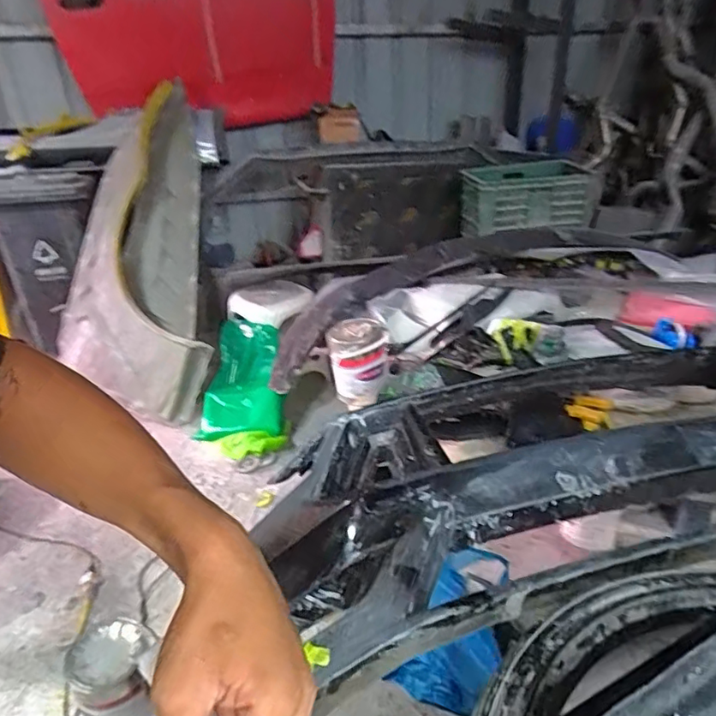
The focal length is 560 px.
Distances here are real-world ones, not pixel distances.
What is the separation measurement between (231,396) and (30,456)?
75.78 inches

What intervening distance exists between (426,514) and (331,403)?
163.7 cm

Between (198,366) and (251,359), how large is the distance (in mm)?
253

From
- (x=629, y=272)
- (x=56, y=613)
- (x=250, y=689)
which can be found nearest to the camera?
(x=250, y=689)

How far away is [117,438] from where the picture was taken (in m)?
0.35

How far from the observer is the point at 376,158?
2.79 m

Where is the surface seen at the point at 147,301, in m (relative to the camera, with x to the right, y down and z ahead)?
(-0.913, -0.244, 2.433)

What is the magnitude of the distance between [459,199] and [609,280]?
0.83 meters

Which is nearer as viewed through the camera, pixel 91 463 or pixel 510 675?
pixel 91 463

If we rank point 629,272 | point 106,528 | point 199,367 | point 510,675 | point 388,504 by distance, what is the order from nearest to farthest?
point 510,675 → point 388,504 → point 106,528 → point 629,272 → point 199,367

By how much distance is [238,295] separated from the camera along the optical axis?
2.40 m

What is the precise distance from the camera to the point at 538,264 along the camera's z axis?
7.387 ft

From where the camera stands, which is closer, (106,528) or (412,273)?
(106,528)

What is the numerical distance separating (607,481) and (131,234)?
7.456ft

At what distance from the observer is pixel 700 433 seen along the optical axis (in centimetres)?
86.2

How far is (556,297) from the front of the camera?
6.892 feet

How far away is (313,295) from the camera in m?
2.50

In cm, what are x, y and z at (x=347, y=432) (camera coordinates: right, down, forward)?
(-2.0, 13.7, 102.7)

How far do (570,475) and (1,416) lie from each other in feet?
2.32

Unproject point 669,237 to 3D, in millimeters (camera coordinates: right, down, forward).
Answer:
(1337, -517, 2406)

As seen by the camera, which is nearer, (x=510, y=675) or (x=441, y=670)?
(x=510, y=675)

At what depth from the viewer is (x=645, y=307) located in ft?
6.60

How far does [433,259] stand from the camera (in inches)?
88.15
